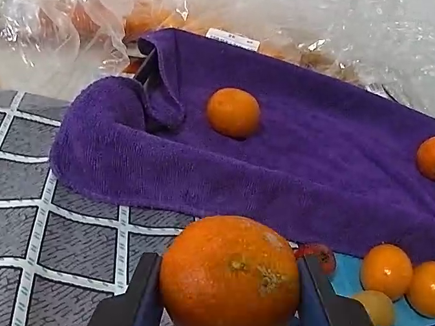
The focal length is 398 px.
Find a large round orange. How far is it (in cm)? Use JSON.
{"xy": [230, 281], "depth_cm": 9.7}
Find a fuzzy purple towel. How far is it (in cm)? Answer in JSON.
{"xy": [320, 161], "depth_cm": 30.6}
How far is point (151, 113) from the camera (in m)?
0.25
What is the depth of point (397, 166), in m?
0.34
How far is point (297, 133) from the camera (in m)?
0.33
